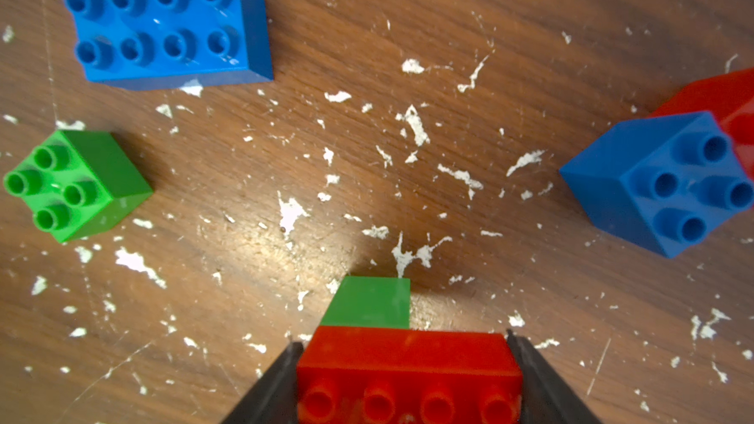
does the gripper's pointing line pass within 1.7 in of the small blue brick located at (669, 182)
no

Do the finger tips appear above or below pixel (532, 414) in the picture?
above

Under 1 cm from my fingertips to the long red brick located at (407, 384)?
no

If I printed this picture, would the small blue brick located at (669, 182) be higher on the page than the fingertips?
yes

